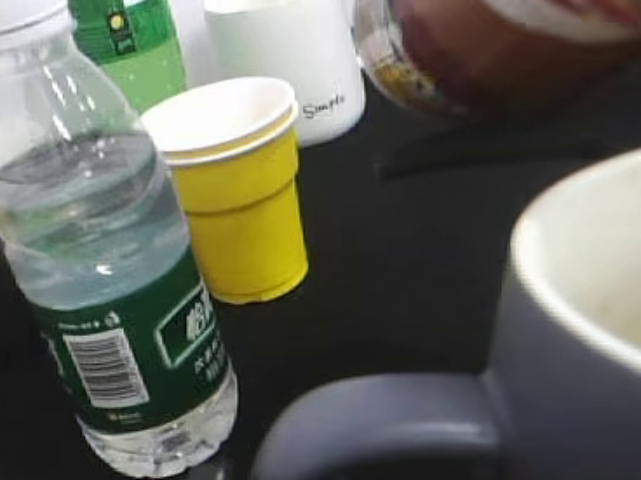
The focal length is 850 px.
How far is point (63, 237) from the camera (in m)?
0.26
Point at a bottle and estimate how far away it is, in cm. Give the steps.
Pixel: (91, 223)
Endpoints: (6, 251), (173, 191)
Apparent size = sqrt((173 - 6)^2 + (251 - 191)^2) = 177 px
True size: about 5.5 cm
Depth = focal length * true size / apparent size = 850 * 5.5 / 177 = 26.4 cm
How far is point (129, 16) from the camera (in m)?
0.43
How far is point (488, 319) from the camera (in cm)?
33.5
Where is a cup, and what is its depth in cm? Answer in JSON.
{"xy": [276, 23], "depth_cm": 49.0}
